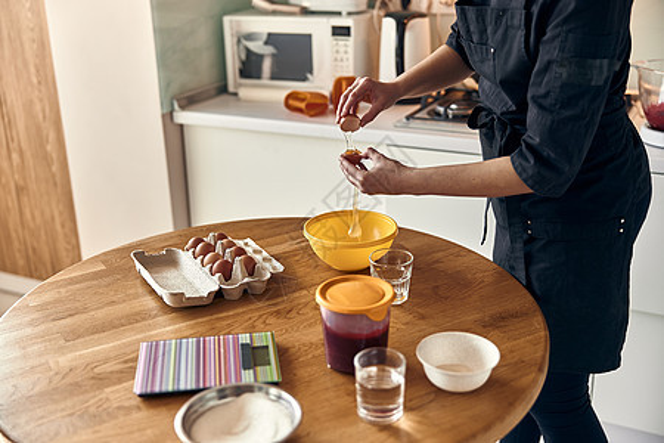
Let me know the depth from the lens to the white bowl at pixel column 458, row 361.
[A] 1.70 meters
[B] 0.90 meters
A
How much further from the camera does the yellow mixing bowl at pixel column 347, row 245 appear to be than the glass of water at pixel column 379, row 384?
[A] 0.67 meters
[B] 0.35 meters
B
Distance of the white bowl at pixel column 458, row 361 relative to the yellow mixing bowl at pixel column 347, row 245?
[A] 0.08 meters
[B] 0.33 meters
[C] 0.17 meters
B
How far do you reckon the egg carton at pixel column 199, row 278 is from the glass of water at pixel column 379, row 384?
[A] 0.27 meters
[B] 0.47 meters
B
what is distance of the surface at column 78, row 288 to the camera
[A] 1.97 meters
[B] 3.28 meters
A
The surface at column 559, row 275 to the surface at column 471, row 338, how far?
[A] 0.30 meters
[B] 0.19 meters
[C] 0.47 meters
A
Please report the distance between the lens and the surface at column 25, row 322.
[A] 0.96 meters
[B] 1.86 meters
B
